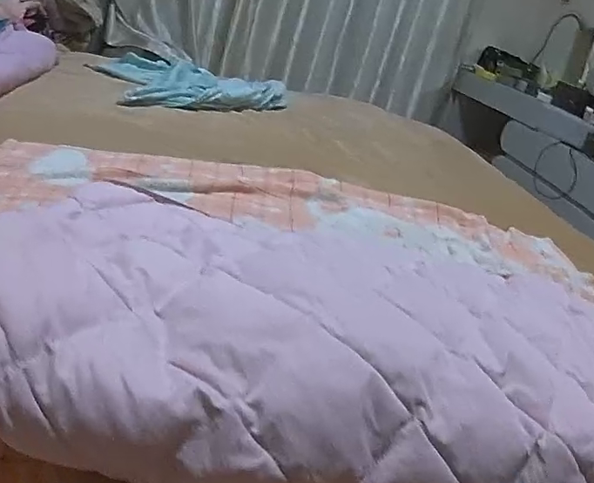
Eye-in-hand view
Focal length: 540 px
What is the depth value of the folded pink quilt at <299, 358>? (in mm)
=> 269 mm.
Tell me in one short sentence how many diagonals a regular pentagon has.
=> A regular pentagon has five diagonals.
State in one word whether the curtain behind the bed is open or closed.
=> Closed
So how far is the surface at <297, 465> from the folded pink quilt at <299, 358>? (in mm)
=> 55 mm.
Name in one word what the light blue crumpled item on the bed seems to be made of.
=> Fabric
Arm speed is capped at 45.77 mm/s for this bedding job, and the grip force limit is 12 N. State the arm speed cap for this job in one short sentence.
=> The arm speed is capped at 45.77 mm/s.
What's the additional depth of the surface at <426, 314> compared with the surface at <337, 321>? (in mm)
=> 46 mm.
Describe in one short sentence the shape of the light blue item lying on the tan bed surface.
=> It is a crumpled, elongated heap with uneven edges.
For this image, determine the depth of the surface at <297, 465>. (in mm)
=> 243 mm.
